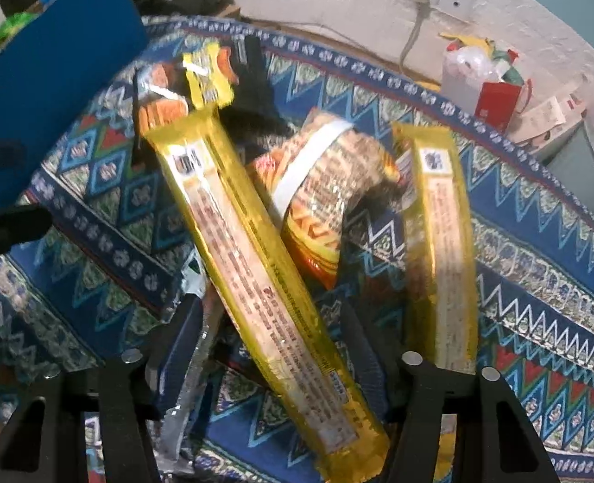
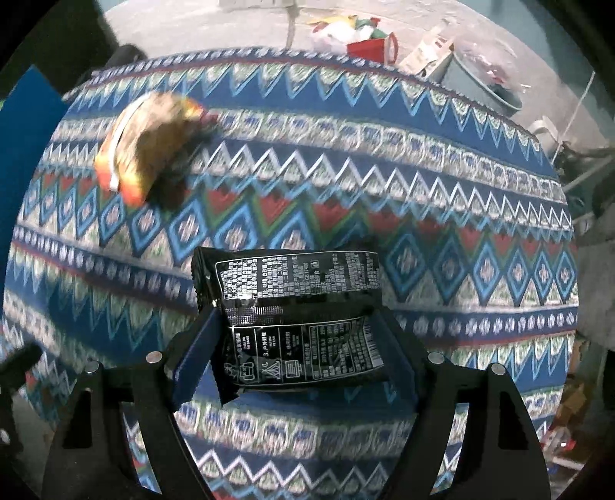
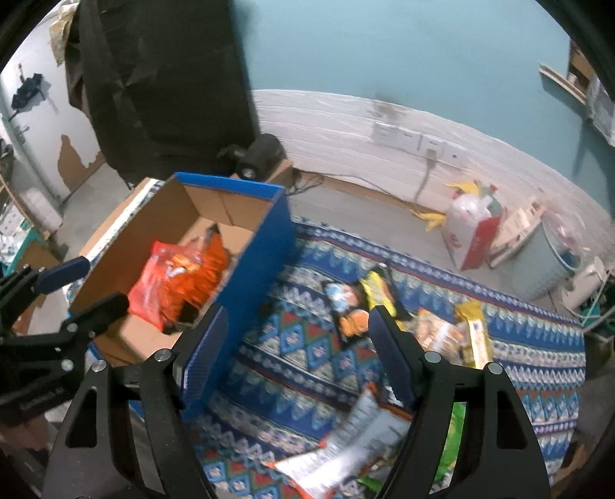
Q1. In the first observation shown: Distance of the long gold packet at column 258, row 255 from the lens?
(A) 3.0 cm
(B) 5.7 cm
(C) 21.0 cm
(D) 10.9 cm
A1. D

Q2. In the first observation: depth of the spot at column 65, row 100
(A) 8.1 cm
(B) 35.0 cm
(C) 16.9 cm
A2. C

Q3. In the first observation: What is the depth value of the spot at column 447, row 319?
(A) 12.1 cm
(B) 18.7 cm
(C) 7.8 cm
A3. A

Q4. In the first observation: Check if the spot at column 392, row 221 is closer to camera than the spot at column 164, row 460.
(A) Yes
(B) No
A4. B

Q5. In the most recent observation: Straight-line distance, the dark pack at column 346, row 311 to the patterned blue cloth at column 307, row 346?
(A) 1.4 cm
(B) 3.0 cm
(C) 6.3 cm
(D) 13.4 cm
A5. C

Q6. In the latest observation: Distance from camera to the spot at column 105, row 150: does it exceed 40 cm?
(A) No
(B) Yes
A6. B

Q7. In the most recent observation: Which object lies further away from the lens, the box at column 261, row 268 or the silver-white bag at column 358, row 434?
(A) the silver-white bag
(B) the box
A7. B

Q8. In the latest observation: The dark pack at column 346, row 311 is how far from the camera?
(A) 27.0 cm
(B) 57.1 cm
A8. A

